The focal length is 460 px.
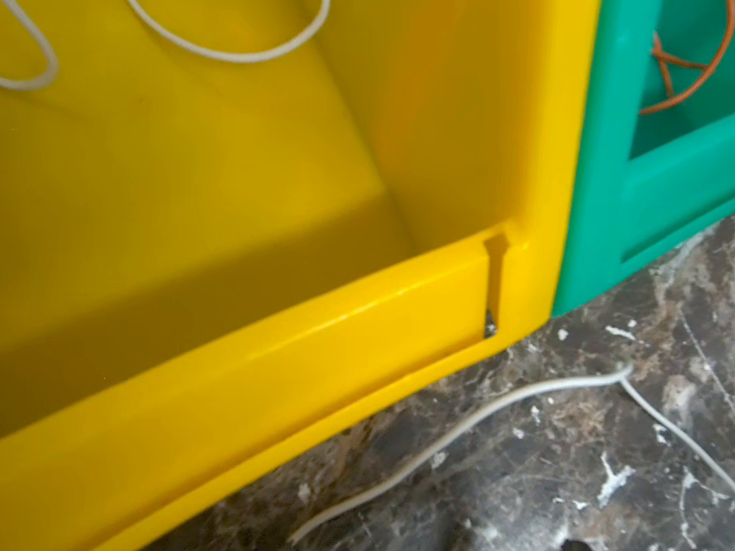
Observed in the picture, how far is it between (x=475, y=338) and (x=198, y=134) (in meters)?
0.085

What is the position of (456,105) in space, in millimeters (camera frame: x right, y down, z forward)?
(17, -29, 84)

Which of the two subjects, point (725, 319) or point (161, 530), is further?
point (725, 319)

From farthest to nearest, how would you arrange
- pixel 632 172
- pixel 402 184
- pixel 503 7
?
1. pixel 402 184
2. pixel 632 172
3. pixel 503 7

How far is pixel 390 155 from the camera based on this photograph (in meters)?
0.120

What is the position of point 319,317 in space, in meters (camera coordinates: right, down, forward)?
(-0.007, 0.006, 0.074)

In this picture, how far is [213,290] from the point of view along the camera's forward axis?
4.51 inches

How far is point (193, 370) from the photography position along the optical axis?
0.227 feet

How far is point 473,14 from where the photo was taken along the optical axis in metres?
0.072

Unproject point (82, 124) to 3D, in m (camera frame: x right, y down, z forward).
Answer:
(-0.066, -0.033, 0.120)

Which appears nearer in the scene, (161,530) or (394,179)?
(161,530)

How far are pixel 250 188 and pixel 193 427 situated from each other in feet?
0.219

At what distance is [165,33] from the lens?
12.7cm

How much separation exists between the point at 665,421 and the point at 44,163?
17.7cm

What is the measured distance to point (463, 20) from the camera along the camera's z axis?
74 millimetres

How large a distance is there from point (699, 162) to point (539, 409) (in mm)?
71

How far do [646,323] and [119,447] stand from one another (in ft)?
0.466

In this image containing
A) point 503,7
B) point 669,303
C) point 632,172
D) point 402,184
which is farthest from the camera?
point 669,303

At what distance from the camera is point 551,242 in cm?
8.2

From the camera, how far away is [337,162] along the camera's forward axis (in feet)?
0.422

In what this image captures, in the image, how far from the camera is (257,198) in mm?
123
